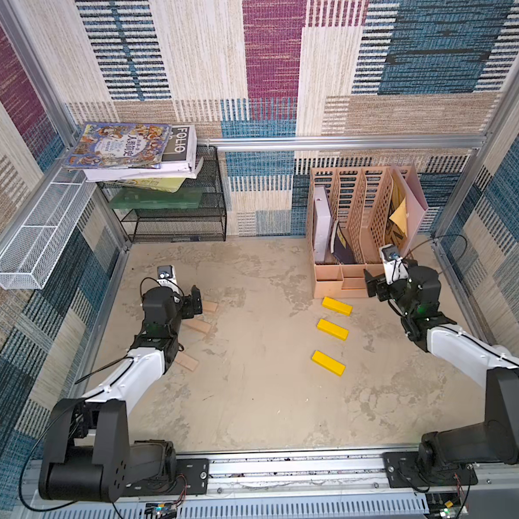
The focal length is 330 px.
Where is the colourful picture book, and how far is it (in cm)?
(97, 145), 83.0 cm
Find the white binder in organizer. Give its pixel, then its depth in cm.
(322, 212), 100.7 cm
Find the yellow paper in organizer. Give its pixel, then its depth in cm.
(399, 216), 92.3 cm
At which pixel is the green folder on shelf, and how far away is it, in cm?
(183, 198), 102.0 cm
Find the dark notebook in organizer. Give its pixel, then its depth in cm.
(344, 250), 109.9 cm
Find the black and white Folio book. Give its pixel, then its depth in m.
(180, 160), 0.814 m
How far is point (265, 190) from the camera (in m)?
1.120
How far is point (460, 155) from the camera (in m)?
1.023
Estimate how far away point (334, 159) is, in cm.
103.2
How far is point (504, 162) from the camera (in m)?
0.918
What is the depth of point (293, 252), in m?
1.191
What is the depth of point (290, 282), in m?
1.104
